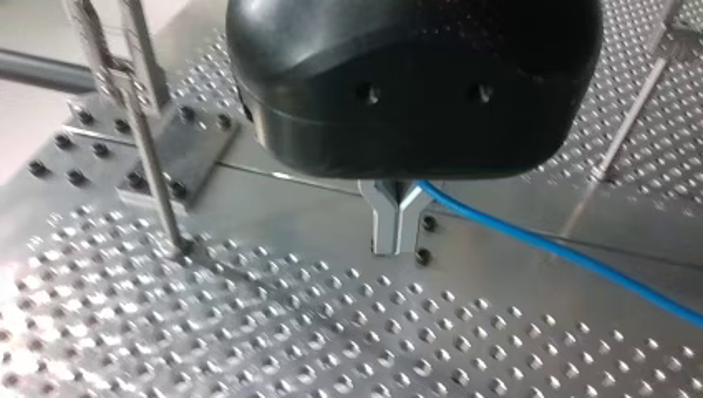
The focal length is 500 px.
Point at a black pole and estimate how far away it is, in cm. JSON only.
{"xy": [35, 70], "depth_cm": 48.5}
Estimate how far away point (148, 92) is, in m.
0.23
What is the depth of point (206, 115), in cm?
40.8
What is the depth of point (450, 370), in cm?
27.9
